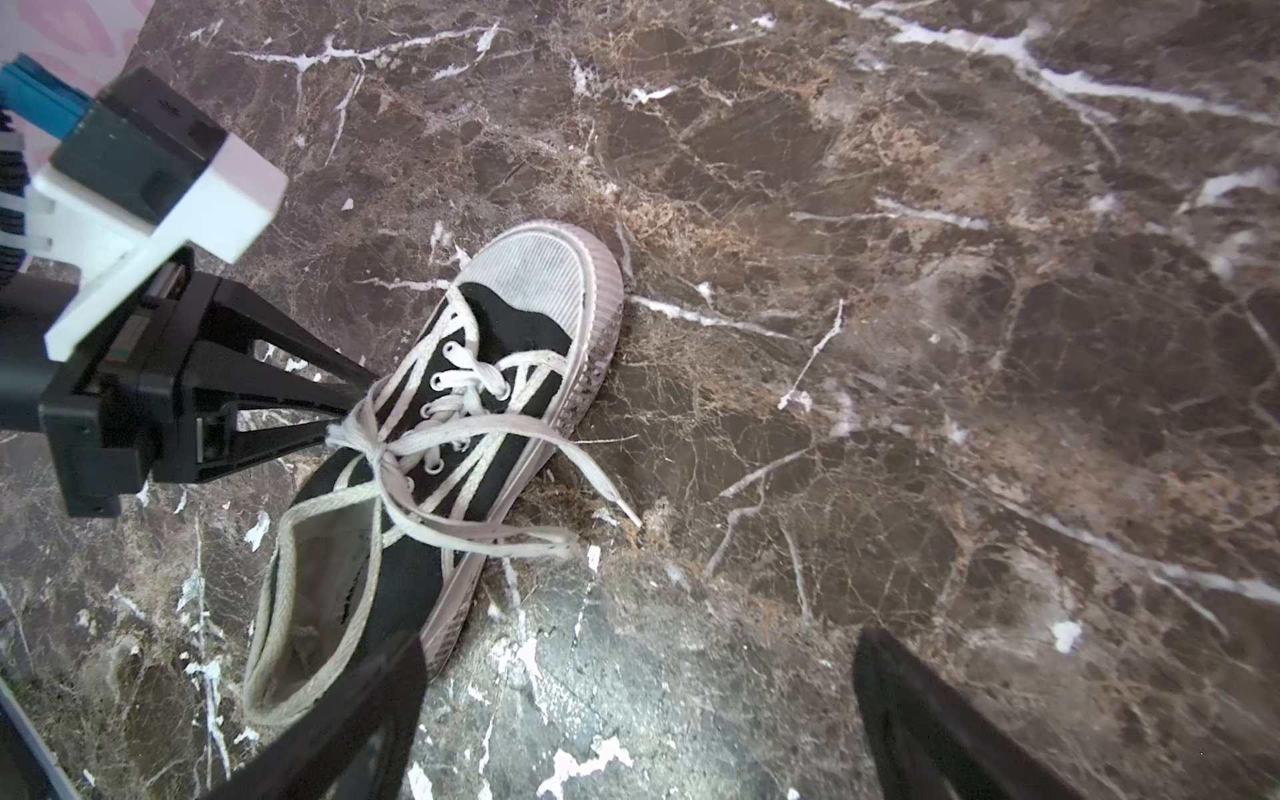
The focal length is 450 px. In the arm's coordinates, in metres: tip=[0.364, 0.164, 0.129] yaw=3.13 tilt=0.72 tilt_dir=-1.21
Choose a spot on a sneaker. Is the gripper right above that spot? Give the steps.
Sneaker: pixel (389, 535)
Where the gripper would land: (711, 571)
Offset right in the picture ≈ -0.131 m
Offset up in the picture ≈ 0.015 m
Picture right, in the arm's axes = (cos(yaw), sin(yaw)) = (cos(3.13), sin(3.13)) = (-1.000, 0.012)
Picture up, in the arm's axes = (-sin(yaw), cos(yaw)) = (-0.012, -1.000)
Move = offset right × picture right + offset up × picture up = -0.131 × (-1.000, 0.012) + 0.015 × (-0.012, -1.000) = (0.131, -0.017) m
Target = tip + move = (0.364, 0.164) + (0.131, -0.017) = (0.495, 0.147) m
Distance to move = √(0.131² + (-0.017)²) = 0.132 m
Lined up (within 0.02 m)? 0.132 ≥ 0.02, so no
